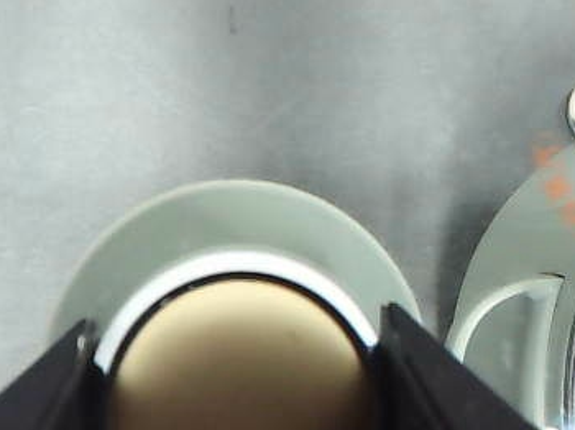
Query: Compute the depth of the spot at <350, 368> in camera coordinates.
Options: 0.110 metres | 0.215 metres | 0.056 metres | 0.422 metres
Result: 0.110 metres
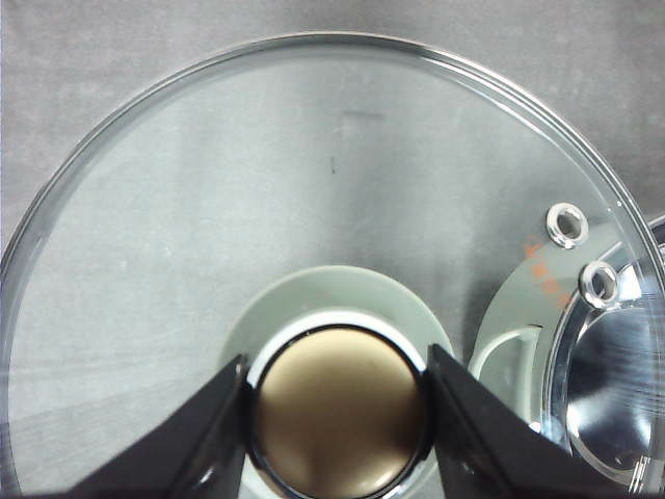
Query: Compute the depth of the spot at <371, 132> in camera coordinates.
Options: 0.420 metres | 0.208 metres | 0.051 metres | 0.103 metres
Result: 0.420 metres
